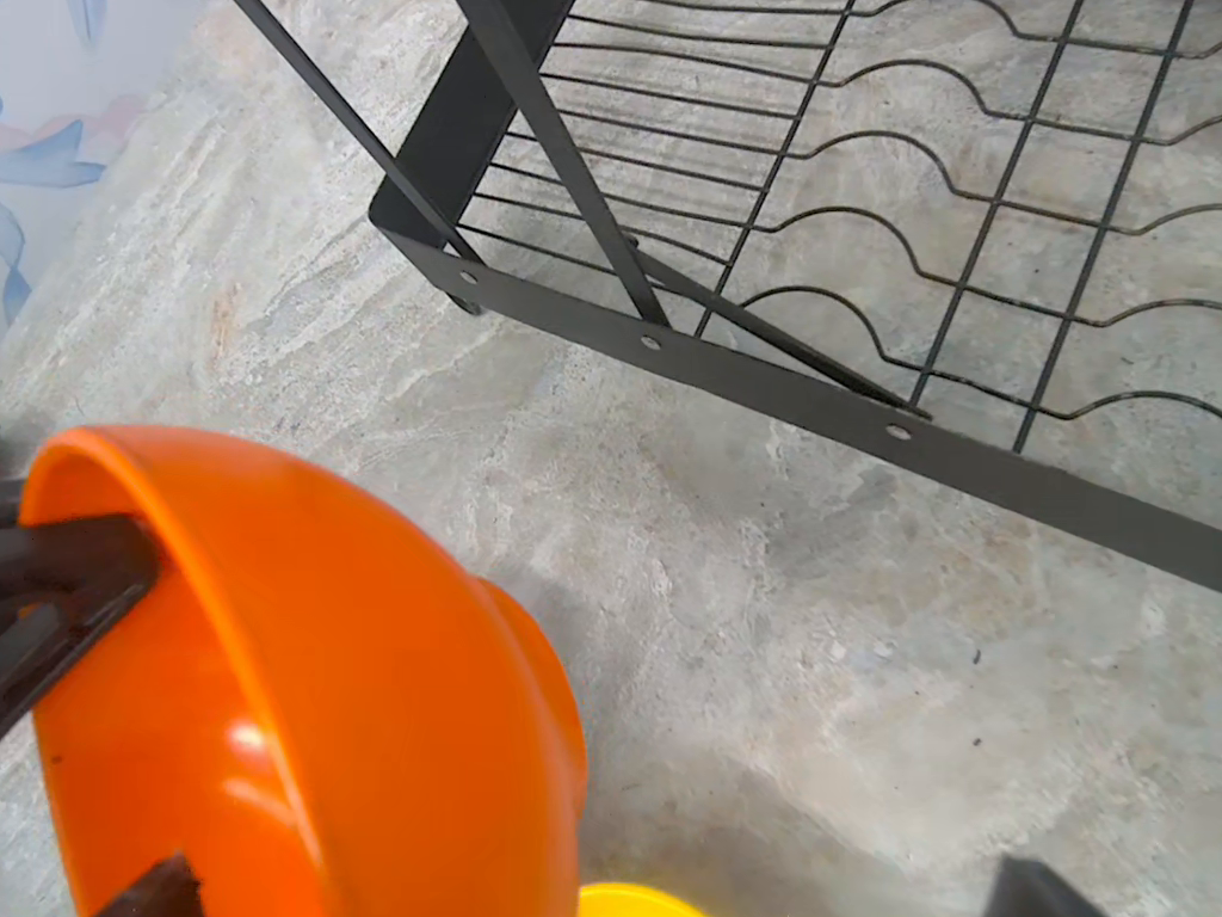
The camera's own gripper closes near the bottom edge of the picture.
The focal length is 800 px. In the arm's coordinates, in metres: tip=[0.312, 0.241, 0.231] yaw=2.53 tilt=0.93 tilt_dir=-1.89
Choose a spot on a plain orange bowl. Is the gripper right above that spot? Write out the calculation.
Plain orange bowl: at (320, 722)
Going straight down, the gripper lands at: (589, 905)
Offset right in the picture: about -0.008 m
Offset up in the picture: about 0.016 m
Picture right, in the arm's axes = (cos(yaw), sin(yaw)) = (cos(2.53), sin(2.53)) = (-0.819, 0.574)
Picture up, in the arm's axes = (-sin(yaw), cos(yaw)) = (-0.574, -0.819)
Move = offset right * picture right + offset up * picture up = -0.008 * (-0.819, 0.574) + 0.016 * (-0.574, -0.819) = (-0.003, -0.018) m
Target = tip + move = (0.312, 0.241) + (-0.003, -0.018) = (0.309, 0.223) m
Length of the move = sqrt((-0.003)^2 + (-0.018)^2) = 0.018 m
Lined up (within 0.02 m)? 0.018 < 0.02, so yes
